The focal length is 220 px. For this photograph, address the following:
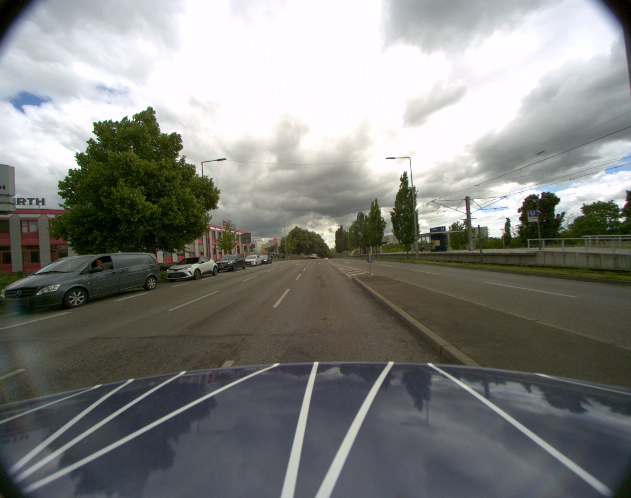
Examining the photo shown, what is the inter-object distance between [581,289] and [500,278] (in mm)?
3065

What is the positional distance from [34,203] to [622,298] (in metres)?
46.1

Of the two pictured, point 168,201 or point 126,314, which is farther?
point 168,201

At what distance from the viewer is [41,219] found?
82.2ft

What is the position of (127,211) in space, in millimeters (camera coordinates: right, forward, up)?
(-10224, 11993, 2137)

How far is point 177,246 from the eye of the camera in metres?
17.5

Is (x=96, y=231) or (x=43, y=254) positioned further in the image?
(x=43, y=254)

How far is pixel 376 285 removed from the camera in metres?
9.02

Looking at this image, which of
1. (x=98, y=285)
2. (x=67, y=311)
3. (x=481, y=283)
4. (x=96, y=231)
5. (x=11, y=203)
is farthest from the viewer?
(x=11, y=203)

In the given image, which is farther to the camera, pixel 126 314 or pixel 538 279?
pixel 538 279

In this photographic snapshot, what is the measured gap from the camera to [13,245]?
24.1 m

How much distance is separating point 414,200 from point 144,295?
23.6m

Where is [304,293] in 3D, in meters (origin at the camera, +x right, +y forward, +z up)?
(-0.47, 8.80, -1.66)

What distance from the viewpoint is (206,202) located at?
17819mm

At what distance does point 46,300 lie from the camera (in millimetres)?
6698

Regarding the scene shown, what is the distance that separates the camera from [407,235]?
25466mm

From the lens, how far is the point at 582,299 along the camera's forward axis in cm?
631

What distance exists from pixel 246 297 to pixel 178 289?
197 inches

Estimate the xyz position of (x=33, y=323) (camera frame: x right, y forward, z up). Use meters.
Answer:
(-7.88, 6.17, -2.01)

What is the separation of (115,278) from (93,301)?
110 centimetres

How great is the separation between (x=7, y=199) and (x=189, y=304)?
771 inches

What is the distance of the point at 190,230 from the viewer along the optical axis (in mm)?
19154

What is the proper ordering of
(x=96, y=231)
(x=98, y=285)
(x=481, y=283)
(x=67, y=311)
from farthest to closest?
(x=96, y=231)
(x=481, y=283)
(x=98, y=285)
(x=67, y=311)
